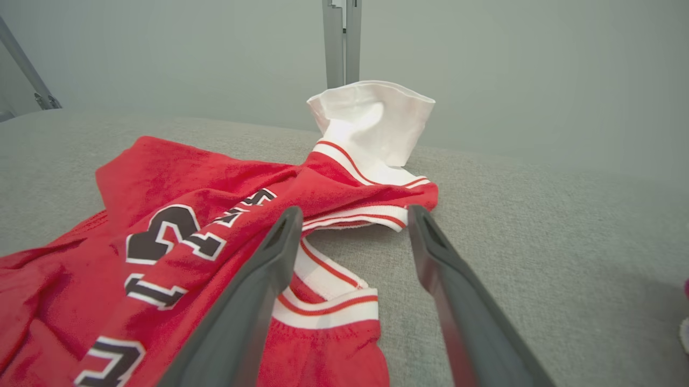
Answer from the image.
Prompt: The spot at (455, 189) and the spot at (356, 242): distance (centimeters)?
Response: It comes to 11.7cm.

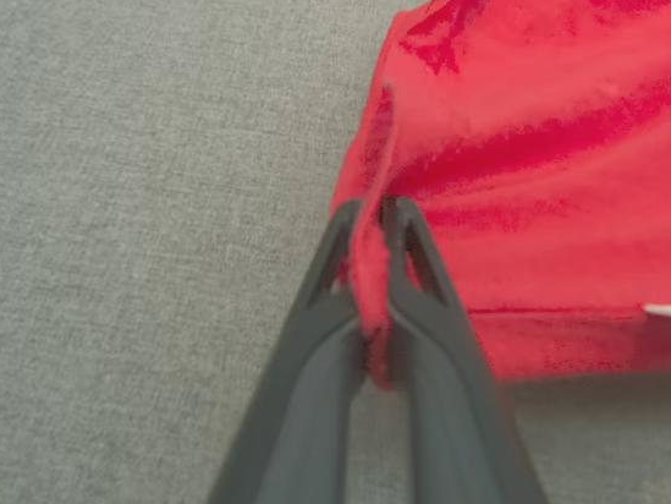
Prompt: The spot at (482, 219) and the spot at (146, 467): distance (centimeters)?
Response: It comes to 9.9cm.

